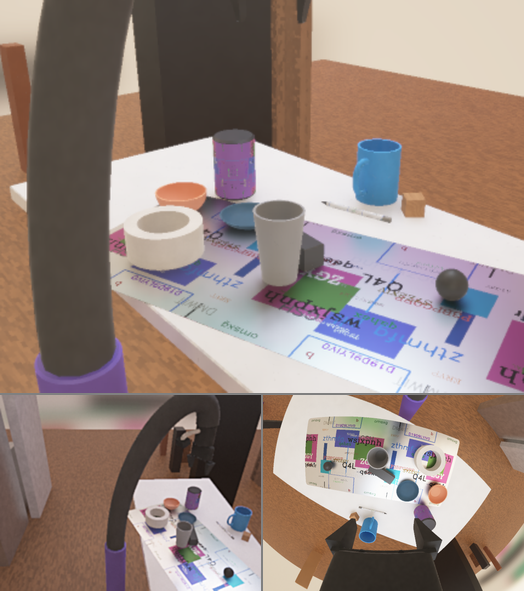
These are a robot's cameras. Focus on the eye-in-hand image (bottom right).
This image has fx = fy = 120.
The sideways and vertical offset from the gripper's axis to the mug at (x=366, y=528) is 0.10 meters to the left and 0.22 meters down.
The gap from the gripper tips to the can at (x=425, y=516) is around 0.31 meters.
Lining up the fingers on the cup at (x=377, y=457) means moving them 0.04 meters to the left and 0.05 meters up.
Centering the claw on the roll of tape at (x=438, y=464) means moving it 0.19 meters to the right and 0.04 meters up.
